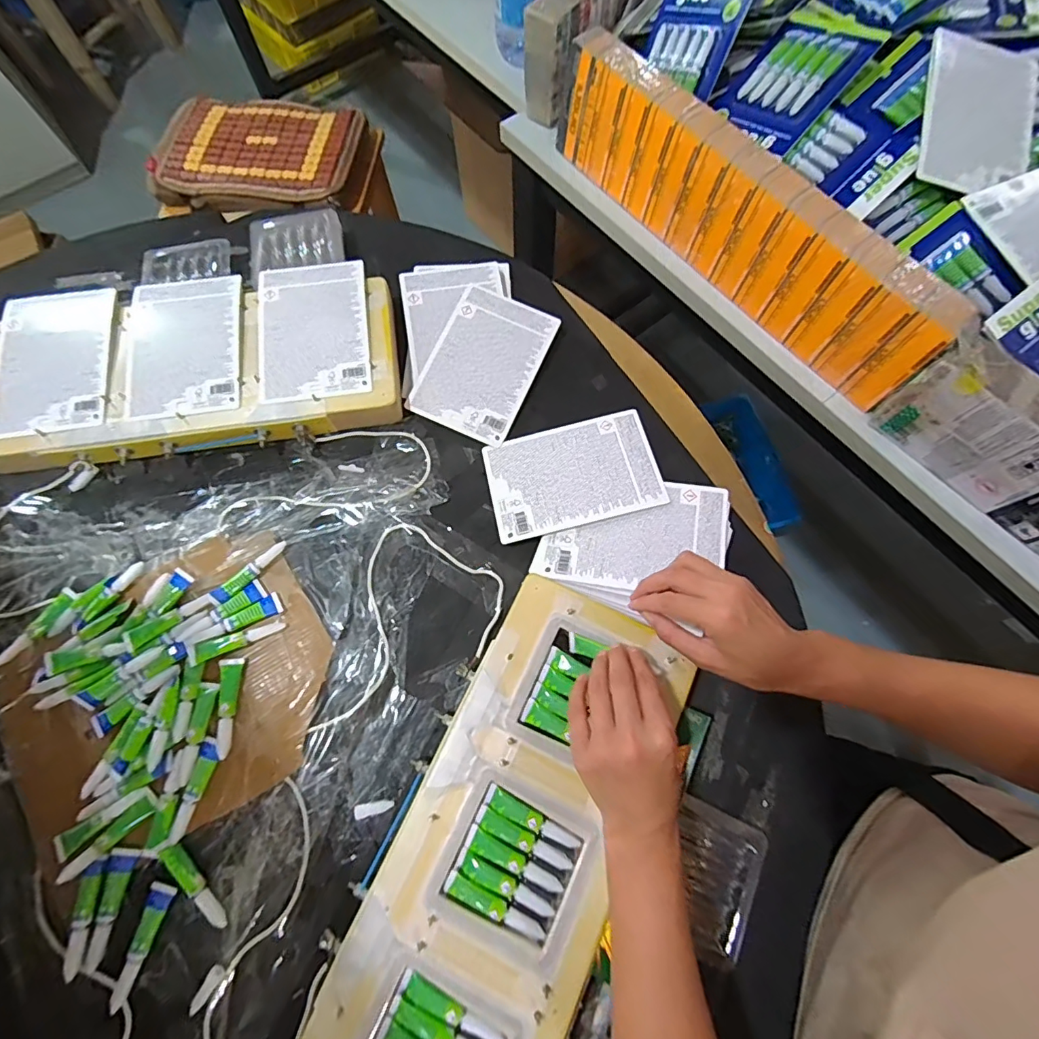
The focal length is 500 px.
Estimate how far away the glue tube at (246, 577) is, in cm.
48.6
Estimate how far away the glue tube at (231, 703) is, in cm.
44.3
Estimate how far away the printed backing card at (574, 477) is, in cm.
51.6
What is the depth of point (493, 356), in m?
0.557
